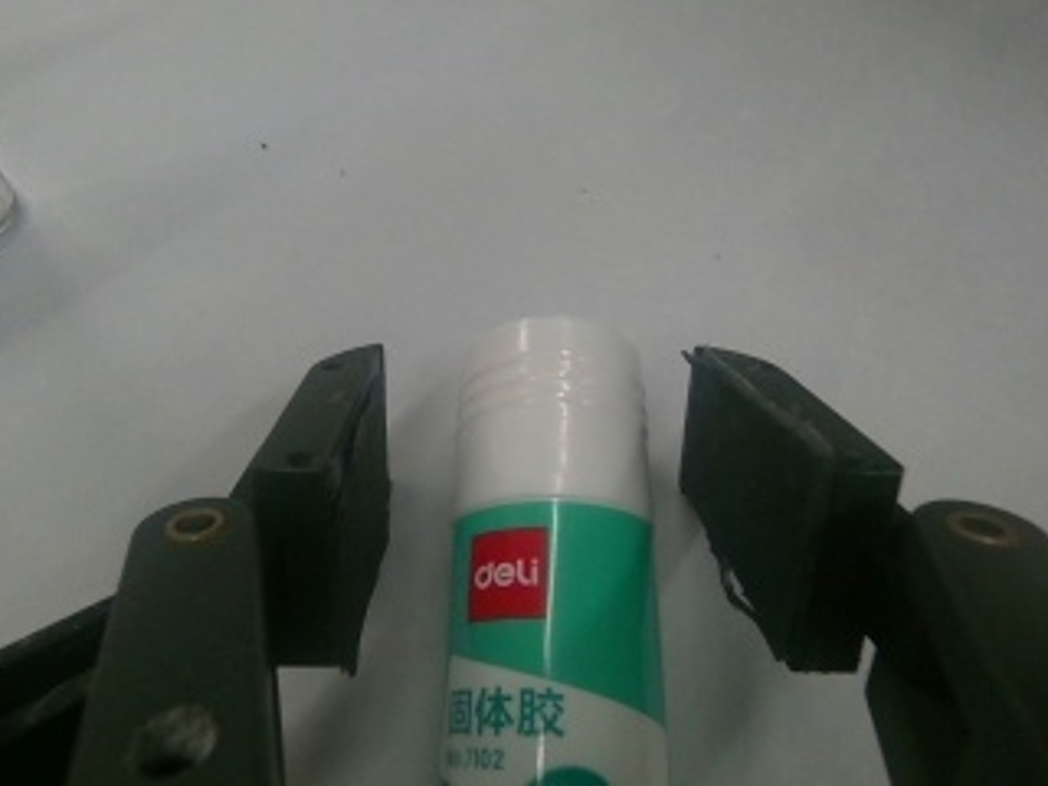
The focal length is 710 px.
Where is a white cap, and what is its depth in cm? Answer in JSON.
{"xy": [548, 440], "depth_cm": 8.4}
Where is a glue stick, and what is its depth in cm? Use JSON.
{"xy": [555, 676], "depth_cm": 7.1}
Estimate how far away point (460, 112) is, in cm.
14.7
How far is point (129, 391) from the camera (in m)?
0.114
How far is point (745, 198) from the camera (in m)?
0.138
